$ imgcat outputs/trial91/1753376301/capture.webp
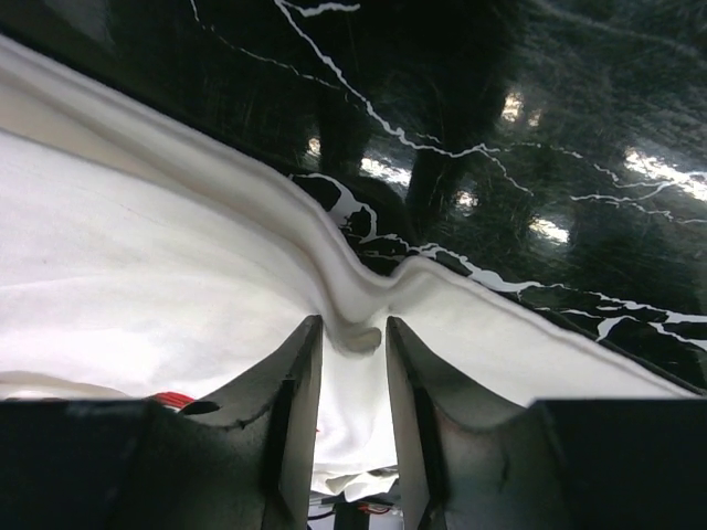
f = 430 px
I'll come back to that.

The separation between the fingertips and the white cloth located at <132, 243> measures 7.4cm.
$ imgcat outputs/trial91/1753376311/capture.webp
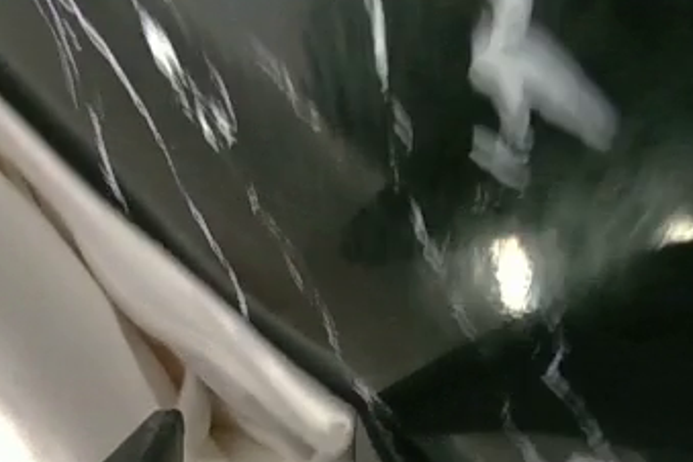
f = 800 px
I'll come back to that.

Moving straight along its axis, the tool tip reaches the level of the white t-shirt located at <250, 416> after 1.2cm.
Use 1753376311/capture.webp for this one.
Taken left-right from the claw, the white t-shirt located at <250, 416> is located 0.4cm to the left.
